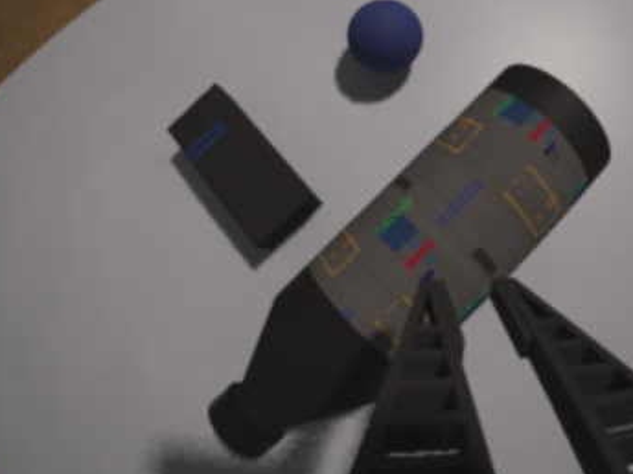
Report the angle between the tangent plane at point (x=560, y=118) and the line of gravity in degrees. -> 87
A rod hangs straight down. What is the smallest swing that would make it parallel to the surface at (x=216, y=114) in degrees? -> 90
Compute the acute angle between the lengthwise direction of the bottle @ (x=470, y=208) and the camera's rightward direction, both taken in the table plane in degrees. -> 44
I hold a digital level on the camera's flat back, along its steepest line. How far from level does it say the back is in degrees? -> 13
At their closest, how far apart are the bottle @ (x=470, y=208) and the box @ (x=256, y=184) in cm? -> 1.9
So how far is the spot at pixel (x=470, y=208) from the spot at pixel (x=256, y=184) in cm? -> 8.9
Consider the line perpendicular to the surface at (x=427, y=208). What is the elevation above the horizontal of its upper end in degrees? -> 69
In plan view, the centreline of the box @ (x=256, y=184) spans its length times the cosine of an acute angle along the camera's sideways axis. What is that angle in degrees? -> 49
